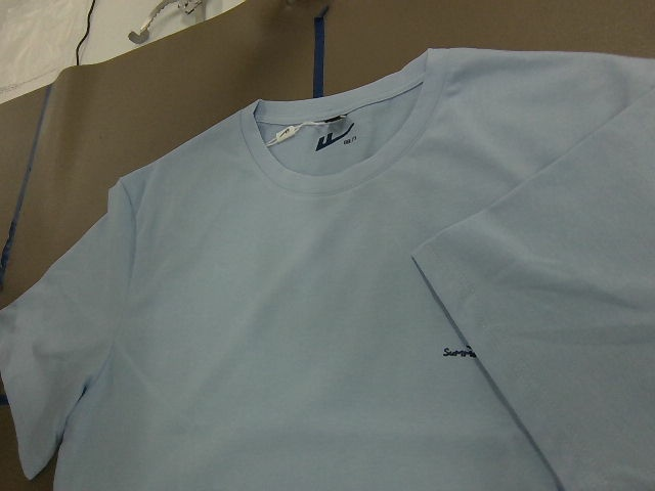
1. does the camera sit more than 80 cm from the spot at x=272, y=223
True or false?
false
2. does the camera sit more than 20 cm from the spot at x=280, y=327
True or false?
true
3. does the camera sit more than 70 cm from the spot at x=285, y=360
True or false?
false
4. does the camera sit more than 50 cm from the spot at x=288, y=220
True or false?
false
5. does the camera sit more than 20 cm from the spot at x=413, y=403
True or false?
true
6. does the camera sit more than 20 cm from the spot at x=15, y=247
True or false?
true
